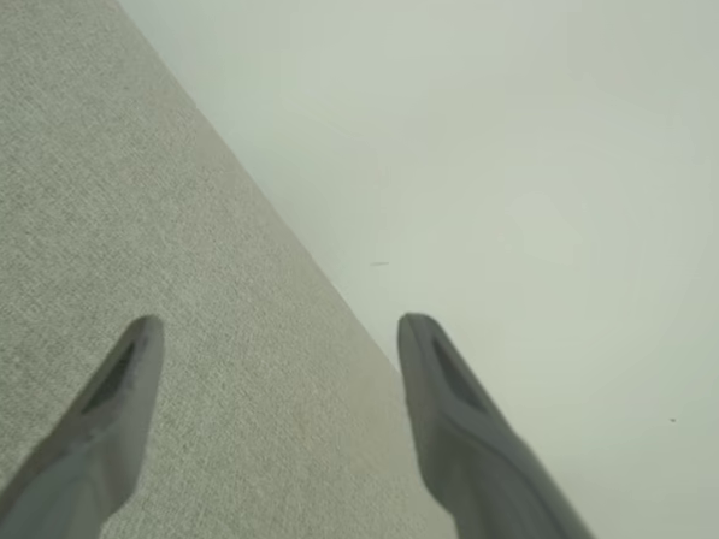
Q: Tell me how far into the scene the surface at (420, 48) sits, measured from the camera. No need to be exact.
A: 55 cm
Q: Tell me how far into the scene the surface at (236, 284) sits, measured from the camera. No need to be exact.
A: 32 cm
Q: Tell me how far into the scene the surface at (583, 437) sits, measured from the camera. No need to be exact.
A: 79 cm
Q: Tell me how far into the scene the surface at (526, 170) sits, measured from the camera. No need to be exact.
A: 61 cm
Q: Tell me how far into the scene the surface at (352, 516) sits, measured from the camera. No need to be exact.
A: 31 cm
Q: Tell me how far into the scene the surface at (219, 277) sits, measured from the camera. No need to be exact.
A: 30 cm
